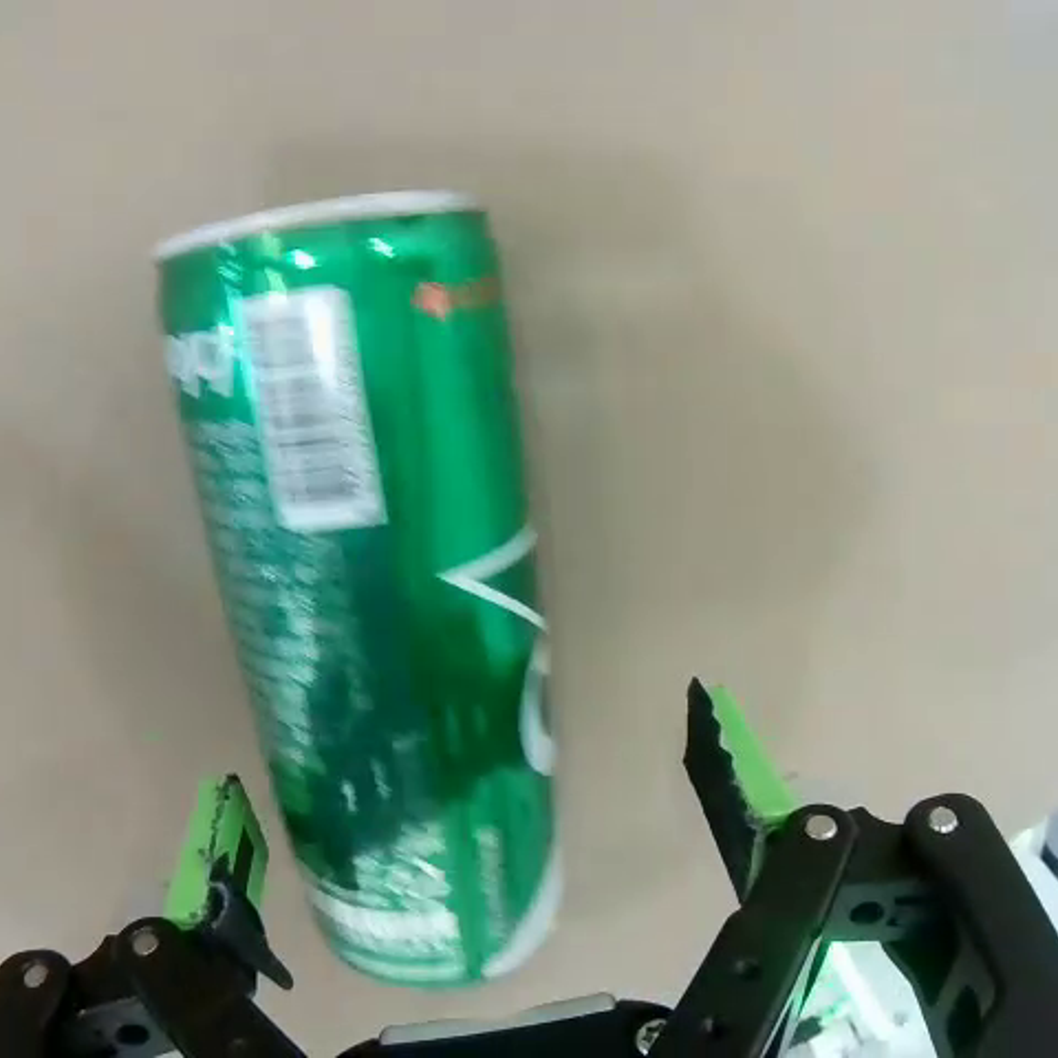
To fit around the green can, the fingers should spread 4.7 cm.
